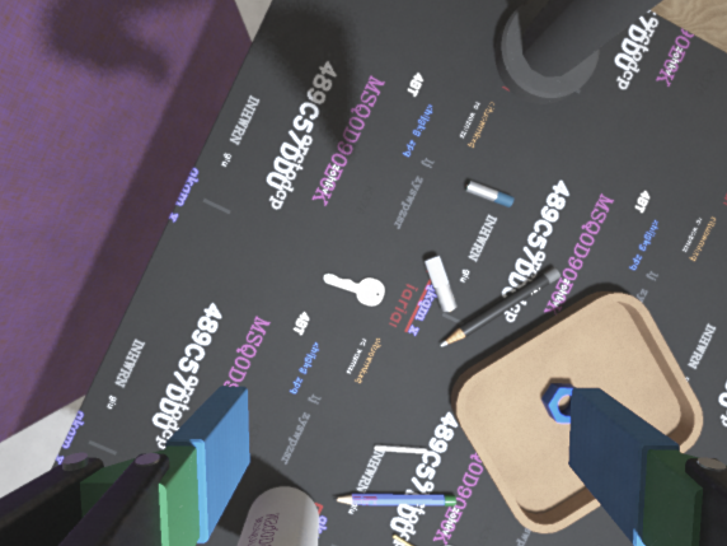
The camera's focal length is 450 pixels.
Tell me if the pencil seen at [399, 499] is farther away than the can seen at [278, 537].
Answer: yes
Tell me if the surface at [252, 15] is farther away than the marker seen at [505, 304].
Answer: yes
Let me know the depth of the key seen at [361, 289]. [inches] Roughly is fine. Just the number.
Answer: 16
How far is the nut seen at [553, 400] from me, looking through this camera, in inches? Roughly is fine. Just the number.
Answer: 16
